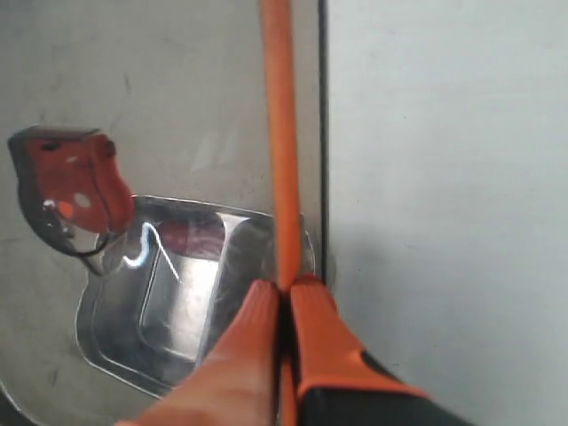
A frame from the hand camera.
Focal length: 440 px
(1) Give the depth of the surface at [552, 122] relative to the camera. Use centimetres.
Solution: 31 centimetres.
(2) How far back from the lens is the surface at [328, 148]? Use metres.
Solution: 0.39 metres.
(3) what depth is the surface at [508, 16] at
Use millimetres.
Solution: 342 millimetres.
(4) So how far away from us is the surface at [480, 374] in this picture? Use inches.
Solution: 11 inches.
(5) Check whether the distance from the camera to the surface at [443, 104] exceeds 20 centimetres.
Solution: Yes.
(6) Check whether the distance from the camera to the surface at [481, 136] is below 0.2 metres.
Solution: No.
